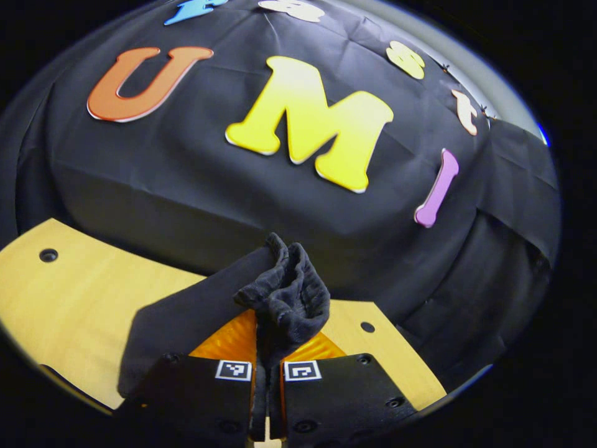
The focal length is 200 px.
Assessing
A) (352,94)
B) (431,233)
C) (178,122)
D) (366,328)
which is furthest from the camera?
(431,233)

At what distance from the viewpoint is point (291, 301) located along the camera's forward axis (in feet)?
0.36

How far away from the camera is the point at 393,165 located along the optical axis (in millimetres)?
441

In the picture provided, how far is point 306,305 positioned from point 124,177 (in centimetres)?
42.5

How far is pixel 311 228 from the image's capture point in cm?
43.0

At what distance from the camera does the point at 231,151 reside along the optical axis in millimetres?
337

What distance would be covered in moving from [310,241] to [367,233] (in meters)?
0.15

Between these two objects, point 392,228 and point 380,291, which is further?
point 380,291

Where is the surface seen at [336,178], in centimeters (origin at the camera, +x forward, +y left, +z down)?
(40.6, -8.2, -10.9)

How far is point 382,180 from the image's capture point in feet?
1.45

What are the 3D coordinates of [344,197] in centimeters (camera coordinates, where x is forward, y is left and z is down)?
(42.7, -10.3, -6.6)

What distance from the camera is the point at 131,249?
1.091ft

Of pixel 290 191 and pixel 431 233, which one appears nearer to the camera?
pixel 290 191

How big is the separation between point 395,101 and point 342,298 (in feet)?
2.22

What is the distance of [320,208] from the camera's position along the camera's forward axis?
0.42m

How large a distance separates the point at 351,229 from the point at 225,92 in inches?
17.32

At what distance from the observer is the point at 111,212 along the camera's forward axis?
0.943ft
